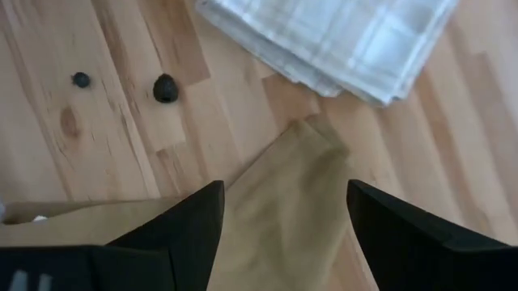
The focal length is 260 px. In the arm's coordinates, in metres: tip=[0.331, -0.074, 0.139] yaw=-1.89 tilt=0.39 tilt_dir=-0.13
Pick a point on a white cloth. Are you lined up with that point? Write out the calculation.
White cloth: pixel (350, 44)
Where the gripper would land: (287, 168)
Error right in the picture ≈ 0.055 m
Error up in the picture ≈ 0.109 m
Picture right, in the arm's axes = (cos(yaw), sin(yaw)) = (cos(-1.89), sin(-1.89)) = (-0.314, -0.949)
Picture up, in the arm's axes = (-sin(yaw), cos(yaw)) = (0.949, -0.314)
Move = error right · picture right + error up · picture up = 0.055 · (-0.314, -0.949) + 0.109 · (0.949, -0.314) = (0.086, -0.086) m
Goal = tip + move = (0.331, -0.074) + (0.086, -0.086) = (0.417, -0.160) m
Length of the move = √(0.086² + (-0.086)²) = 0.122 m
Lined up (within 0.02 m)? 0.122 ≥ 0.02, so no
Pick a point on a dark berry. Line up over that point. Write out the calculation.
Dark berry: pixel (164, 88)
Where the gripper would land: (287, 168)
Error right in the picture ≈ -0.112 m
Error up in the picture ≈ 0.075 m
Picture right, in the arm's axes = (cos(yaw), sin(yaw)) = (cos(-1.89), sin(-1.89)) = (-0.314, -0.949)
Picture up, in the arm's axes = (-sin(yaw), cos(yaw)) = (0.949, -0.314)
Move = error right · picture right + error up · picture up = -0.112 · (-0.314, -0.949) + 0.075 · (0.949, -0.314) = (0.106, 0.083) m
Goal = tip + move = (0.331, -0.074) + (0.106, 0.083) = (0.437, 0.009) m
Length of the move = √(0.106² + 0.083²) = 0.135 m
Already lined up (within 0.02 m)? 0.135 ≥ 0.02, so no
